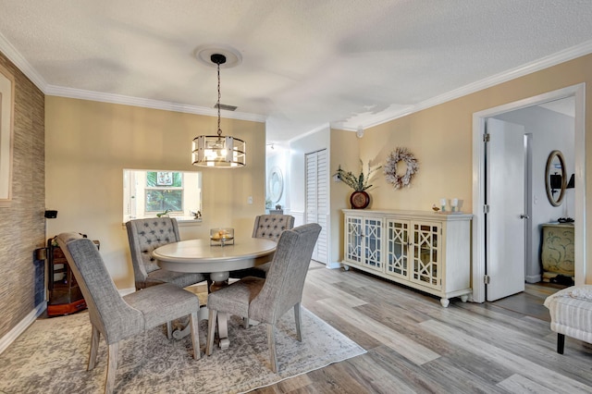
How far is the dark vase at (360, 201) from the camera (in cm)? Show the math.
Edge pixels: (349, 200), (370, 200)
True size: about 34.6 cm
Size in the image = 370 - 349 = 21 px
Focal length: about 280 px
Distance from the camera = focal length * true size / size in the image = 280 * 34.6 / 21 = 461.3 cm
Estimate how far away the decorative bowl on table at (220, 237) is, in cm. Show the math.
Edge pixels: (209, 236), (234, 236)
True size: about 22.7 cm
Size in the image = 234 - 209 = 25 px
Distance from the camera = focal length * true size / size in the image = 280 * 22.7 / 25 = 254.2 cm
